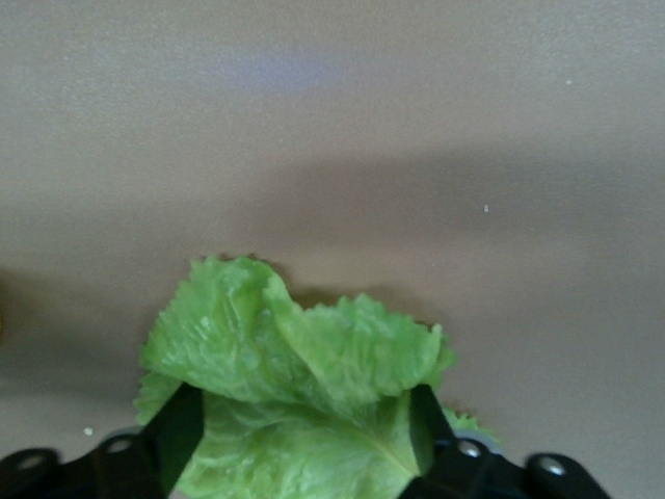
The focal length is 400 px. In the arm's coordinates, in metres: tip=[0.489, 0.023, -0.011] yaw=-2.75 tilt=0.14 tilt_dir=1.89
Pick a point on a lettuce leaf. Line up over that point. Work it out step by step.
Lettuce leaf: pixel (306, 387)
Spot straight below the gripper: (308, 397)
Gap right in the image: about 0.001 m
Gap up in the image: about 0.017 m
Image right, in the arm's axes = (cos(yaw), sin(yaw)) = (cos(-2.75), sin(-2.75)) = (-0.924, -0.382)
Image up, in the arm's axes = (-sin(yaw), cos(yaw)) = (0.382, -0.924)
Move = gap right * image right + gap up * image up = 0.001 * (-0.924, -0.382) + 0.017 * (0.382, -0.924) = (0.006, -0.016) m
Goal = tip + move = (0.489, 0.023) + (0.006, -0.016) = (0.495, 0.007) m
Length of the move = sqrt(0.006^2 + (-0.016)^2) = 0.017 m
Already lined up (within 0.02 m)? 0.017 < 0.02, so yes
